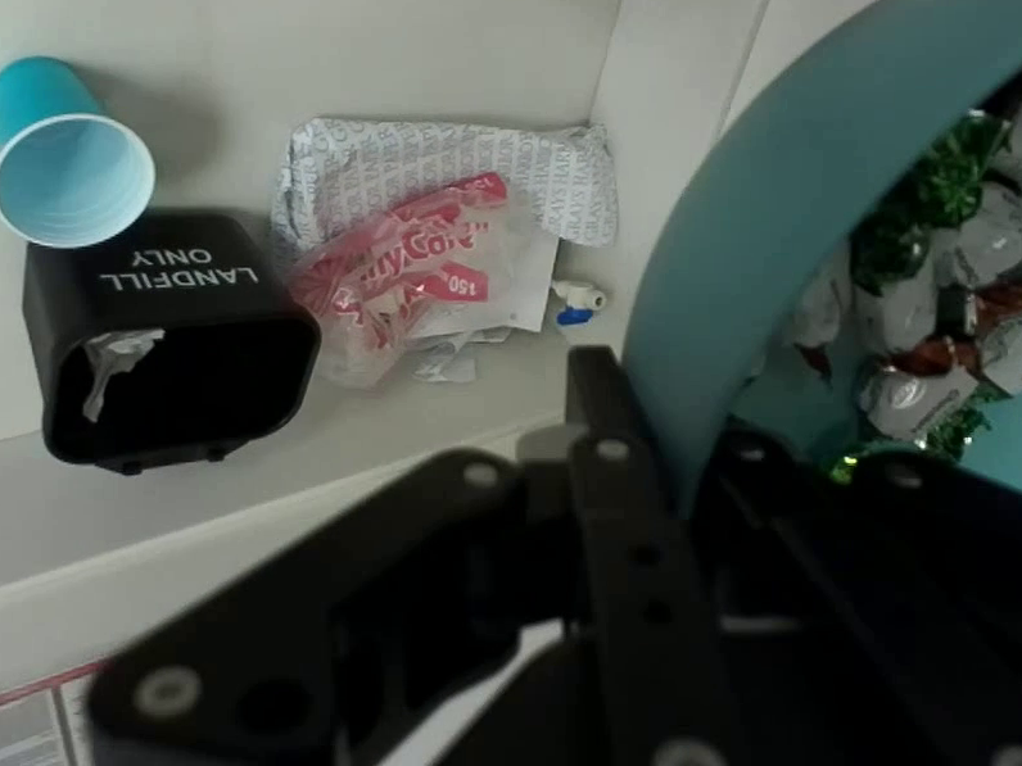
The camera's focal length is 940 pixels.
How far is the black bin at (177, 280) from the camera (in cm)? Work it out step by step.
True size: about 19.6 cm
Edges: (151, 213), (194, 459)
Size in pixels = sqrt((194 - 151)^2 + (459 - 213)^2) = 250 px
Depth = focal length * true size / size in pixels = 940 * 19.6 / 250 = 73.7 cm
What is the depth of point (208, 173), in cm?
77.7
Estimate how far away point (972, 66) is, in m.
0.114
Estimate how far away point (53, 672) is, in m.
0.690
